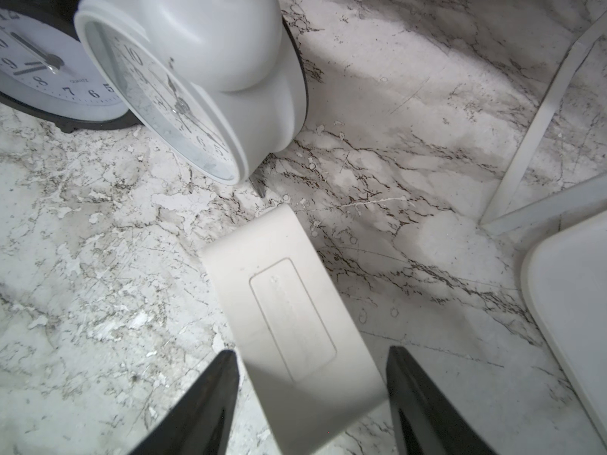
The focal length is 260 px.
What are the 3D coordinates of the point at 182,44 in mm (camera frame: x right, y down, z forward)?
(-42, -59, 88)

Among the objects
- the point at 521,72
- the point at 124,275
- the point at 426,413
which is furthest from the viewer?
the point at 521,72

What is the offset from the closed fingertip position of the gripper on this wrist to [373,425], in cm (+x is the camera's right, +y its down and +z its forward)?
(4.0, 6.6, 6.2)

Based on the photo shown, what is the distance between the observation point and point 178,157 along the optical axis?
0.211 metres

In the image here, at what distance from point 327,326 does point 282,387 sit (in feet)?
0.081

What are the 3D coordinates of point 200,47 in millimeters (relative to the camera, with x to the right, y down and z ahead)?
(-36, -58, 88)

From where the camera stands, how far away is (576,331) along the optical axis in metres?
0.163

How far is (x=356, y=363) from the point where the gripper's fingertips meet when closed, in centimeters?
1.6

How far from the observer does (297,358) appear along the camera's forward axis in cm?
9.3

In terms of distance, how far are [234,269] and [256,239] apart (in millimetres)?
14

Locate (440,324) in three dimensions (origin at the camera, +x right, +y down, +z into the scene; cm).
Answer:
(9.4, 6.1, 17.1)

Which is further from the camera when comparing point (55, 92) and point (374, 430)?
point (55, 92)

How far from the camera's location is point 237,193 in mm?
202

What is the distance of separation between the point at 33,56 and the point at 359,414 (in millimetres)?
265

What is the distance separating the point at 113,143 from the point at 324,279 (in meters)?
0.221

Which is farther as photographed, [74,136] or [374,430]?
[74,136]

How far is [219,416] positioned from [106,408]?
0.134 metres

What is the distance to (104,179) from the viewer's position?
0.209 m

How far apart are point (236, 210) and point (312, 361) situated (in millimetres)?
132

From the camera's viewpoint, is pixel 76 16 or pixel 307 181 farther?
pixel 307 181

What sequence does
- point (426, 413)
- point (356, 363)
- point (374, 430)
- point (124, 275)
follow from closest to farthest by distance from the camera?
point (426, 413) < point (356, 363) < point (374, 430) < point (124, 275)

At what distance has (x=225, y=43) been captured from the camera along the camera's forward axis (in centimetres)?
8.9

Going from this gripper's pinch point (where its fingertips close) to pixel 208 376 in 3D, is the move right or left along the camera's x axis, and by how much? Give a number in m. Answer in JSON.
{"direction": "left", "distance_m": 0.034}

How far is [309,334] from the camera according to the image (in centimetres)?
9.5

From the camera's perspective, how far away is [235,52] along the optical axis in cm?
9.2

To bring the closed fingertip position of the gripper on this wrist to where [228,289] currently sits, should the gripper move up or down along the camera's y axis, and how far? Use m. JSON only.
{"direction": "up", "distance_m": 0.026}

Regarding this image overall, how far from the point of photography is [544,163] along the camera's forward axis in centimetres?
19.8
